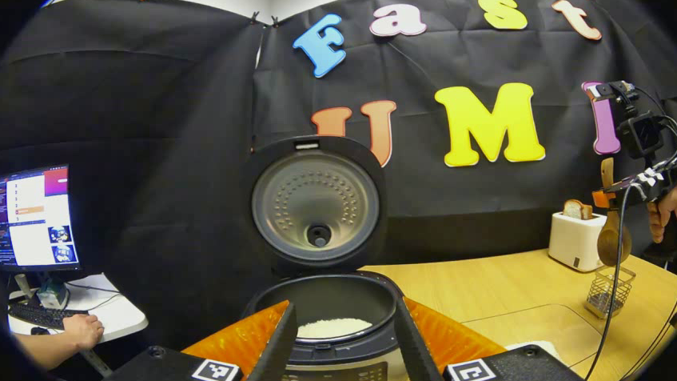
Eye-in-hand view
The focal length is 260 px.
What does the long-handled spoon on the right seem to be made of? It seems to be made of wood.
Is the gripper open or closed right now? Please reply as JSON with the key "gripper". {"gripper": "open"}
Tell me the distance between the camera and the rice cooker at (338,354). 0.182 meters
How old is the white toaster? I can't tell the toaster's age from the photo.
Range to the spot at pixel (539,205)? 0.569 meters
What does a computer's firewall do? Filters network traffic
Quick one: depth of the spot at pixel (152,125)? 0.694 meters
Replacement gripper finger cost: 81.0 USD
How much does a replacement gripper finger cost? A replacement gripper finger costs 81.0 USD.
